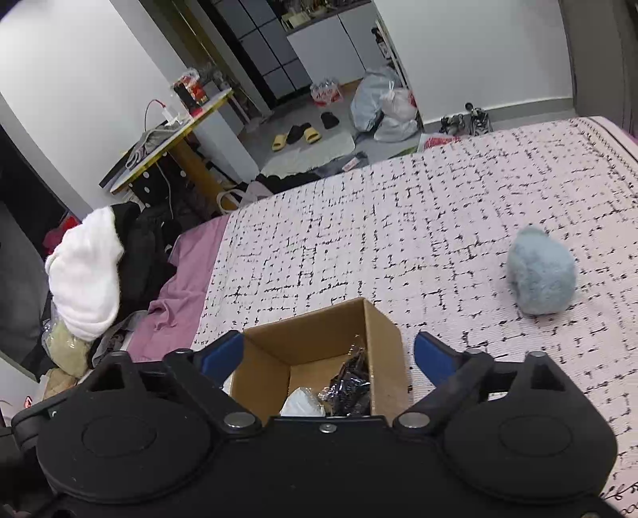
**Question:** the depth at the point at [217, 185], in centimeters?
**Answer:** 105.4 cm

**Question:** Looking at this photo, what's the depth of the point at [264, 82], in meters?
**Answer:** 2.760 m

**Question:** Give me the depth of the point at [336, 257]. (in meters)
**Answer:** 0.459 m

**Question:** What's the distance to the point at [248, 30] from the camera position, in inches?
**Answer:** 89.3 in

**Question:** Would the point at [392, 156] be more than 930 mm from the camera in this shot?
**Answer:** yep

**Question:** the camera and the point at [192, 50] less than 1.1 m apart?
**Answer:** nope

